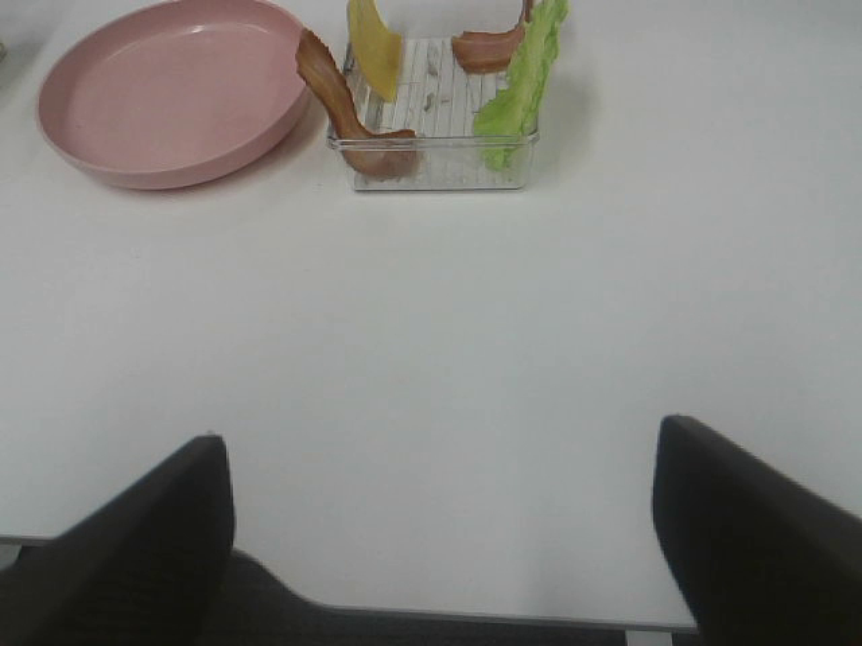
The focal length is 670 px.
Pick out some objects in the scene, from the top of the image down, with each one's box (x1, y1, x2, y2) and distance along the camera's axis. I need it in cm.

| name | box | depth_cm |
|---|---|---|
| pink plate | [38, 0, 308, 190] | 51.5 |
| green lettuce leaf | [474, 0, 568, 171] | 43.7 |
| brown bacon strip | [451, 0, 533, 74] | 51.5 |
| yellow cheese slice | [347, 0, 401, 101] | 49.5 |
| brown bacon strip | [296, 28, 419, 179] | 39.6 |
| clear plastic basket | [327, 38, 539, 191] | 50.2 |

